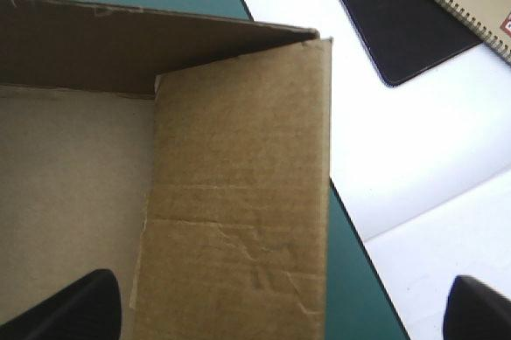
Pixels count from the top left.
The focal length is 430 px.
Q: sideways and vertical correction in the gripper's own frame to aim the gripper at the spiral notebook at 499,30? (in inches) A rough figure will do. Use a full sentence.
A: The sideways and vertical offset from the gripper's axis to the spiral notebook at 499,30 is 9 in to the right and 3 in up.
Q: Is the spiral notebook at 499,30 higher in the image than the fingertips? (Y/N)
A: Y.
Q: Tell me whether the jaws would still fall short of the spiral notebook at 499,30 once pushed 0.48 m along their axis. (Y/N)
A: N
